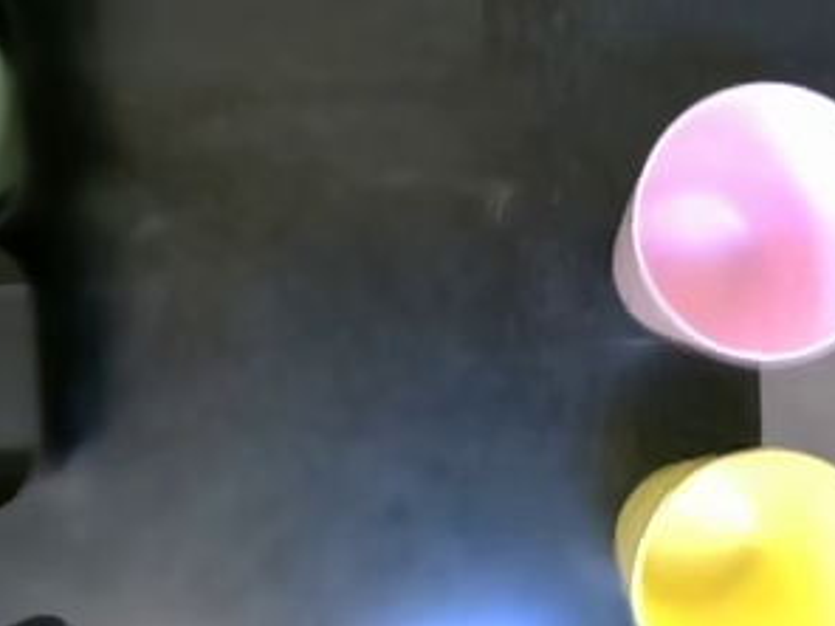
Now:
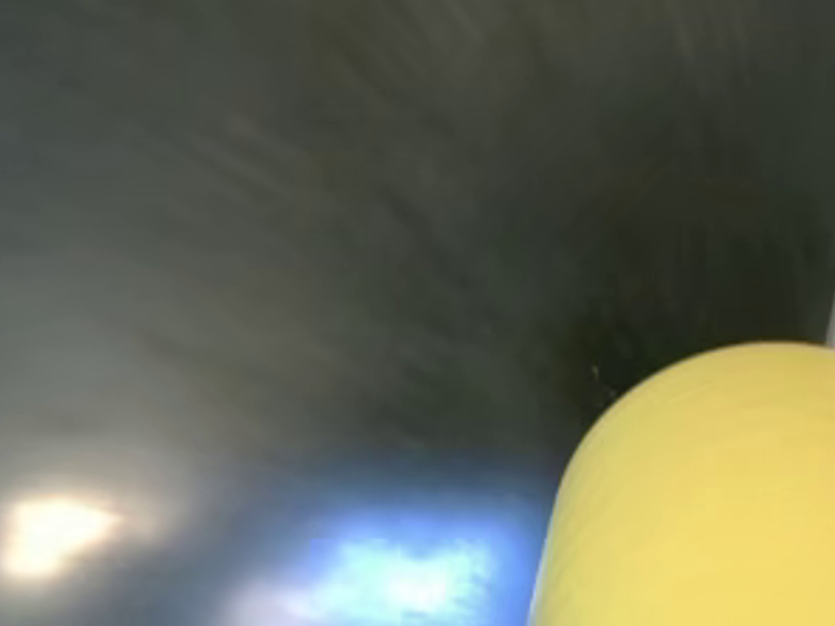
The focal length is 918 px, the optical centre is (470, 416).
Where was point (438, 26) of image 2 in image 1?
[484, 271]
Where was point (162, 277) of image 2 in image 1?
[367, 432]
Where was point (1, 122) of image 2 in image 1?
[271, 370]
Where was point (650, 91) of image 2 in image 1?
[601, 278]
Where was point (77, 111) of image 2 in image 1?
[309, 356]
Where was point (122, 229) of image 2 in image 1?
[342, 412]
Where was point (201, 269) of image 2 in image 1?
[387, 423]
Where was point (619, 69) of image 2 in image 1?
[582, 270]
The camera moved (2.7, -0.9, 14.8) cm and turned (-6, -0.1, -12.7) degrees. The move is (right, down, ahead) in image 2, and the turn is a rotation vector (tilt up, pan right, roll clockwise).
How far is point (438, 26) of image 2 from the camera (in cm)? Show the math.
Match in image 1: (484, 271)
Lens distortion: small
Corrected for the turn = (484, 271) rotated by (6, 0.1, 12.7) degrees = (529, 178)
Disparity in y = 178 - 26 = 152 px
Pixels from centre = 178 - 416 = -238 px
Depth = (focal length * move down - pixels from centre * move ahead) / disparity = (918 * (-0.9) - (-238) * 14.8) / 152 = (-826.2 - (-3522.4)) / 152 = 2696.2 / 152 = 17.7 cm
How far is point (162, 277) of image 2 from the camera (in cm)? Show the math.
Match in image 1: (367, 432)
Lens distortion: small
Corrected for the turn = (367, 432) rotated by (6, 0.1, 12.7) degrees = (378, 313)
Disparity in x = 378 - 162 = 216 px
Pixels from centre = 378 - 470 = -92 px
Depth = (focal length * move right - pixels from centre * move ahead) / disparity = (918 * 2.7 - (-92) * 14.8) / 216 = (2478.6 - (-1361.6)) / 216 = 3840.2 / 216 = 17.8 cm
